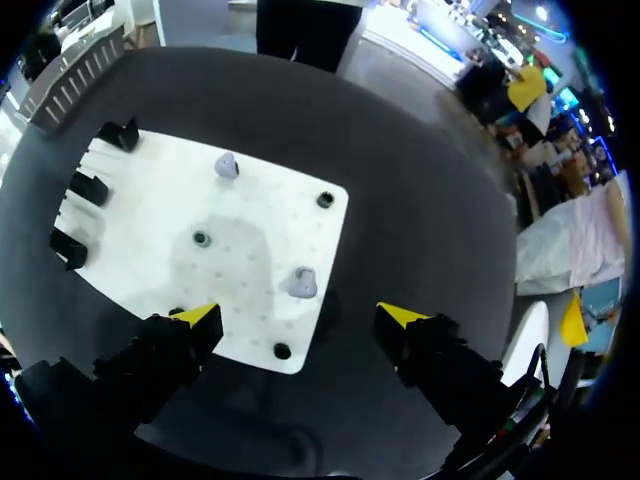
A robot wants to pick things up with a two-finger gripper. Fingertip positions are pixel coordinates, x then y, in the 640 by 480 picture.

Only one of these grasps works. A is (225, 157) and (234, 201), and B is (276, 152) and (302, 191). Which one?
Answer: A

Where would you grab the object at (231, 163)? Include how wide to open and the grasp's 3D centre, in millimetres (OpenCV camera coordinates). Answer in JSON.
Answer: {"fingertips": [[206, 184], [251, 172]], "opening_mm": 36, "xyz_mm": [-60, -42, 149]}

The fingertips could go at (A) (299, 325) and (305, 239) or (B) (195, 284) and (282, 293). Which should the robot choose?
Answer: A

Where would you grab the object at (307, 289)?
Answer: [[294, 310], [302, 255]]

